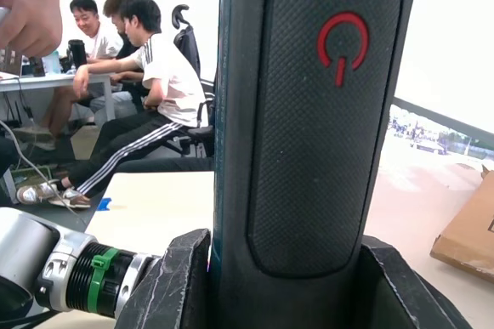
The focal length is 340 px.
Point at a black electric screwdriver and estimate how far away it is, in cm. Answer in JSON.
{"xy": [309, 67], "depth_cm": 5.6}
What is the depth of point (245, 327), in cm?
7.4
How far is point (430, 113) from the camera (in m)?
0.99
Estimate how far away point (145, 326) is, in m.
0.06
